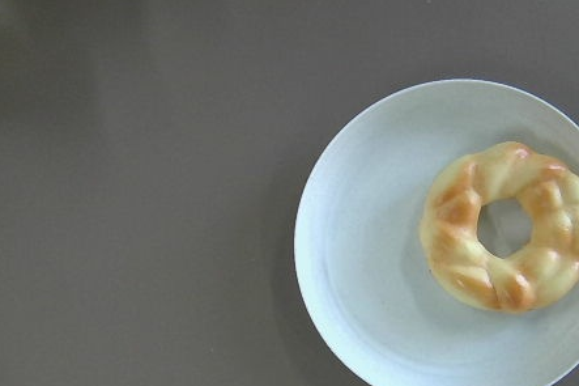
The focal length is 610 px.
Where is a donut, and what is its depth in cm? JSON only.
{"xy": [524, 281], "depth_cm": 36.5}
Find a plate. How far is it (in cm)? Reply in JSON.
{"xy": [430, 351], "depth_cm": 38.5}
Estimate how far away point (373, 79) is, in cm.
39.3
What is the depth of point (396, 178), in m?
0.389
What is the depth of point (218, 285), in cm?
39.4
